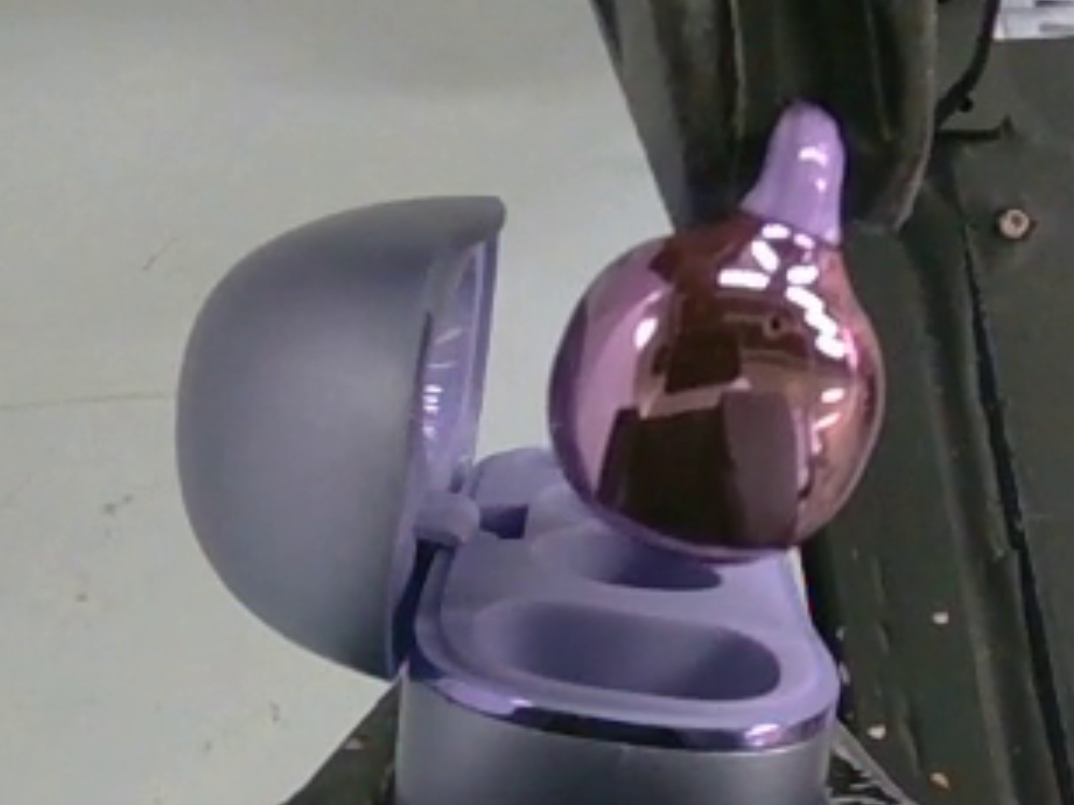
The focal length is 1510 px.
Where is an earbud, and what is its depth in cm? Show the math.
Pixel: (715, 379)
Opposite edges: (648, 241), (857, 482)
Size in pixels = √((857 − 648)² + (482 − 241)²) = 319 px
Real size ≈ 1.8 cm
Distance = focal length × real size / size in pixels = 1510 × 1.8 / 319 = 8.5 cm
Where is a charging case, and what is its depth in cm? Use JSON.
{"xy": [613, 666], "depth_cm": 8.8}
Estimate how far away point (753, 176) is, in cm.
8.8
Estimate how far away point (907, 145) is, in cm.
8.8
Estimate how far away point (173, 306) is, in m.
0.413
